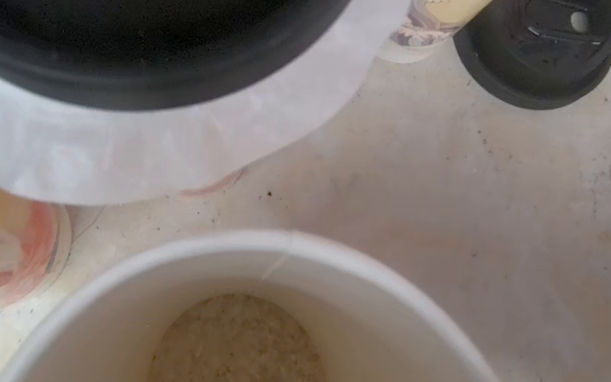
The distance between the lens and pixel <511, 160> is 281 millimeters.
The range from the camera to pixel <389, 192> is 265 millimeters.
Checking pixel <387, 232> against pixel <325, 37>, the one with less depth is pixel <325, 37>.
